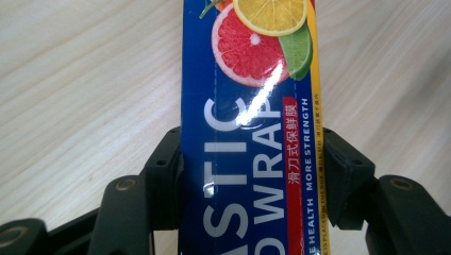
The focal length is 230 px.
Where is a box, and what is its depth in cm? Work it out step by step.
Position in the image: (252, 191)
Opposite edges: (181, 127), (321, 127)
Apparent size = 321 - 181 = 140 px
Actual size: about 5.0 cm
Distance = focal length * actual size / apparent size = 230 * 5.0 / 140 = 8.2 cm
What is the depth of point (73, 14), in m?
0.153
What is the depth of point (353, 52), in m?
0.198
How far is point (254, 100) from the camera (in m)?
0.083
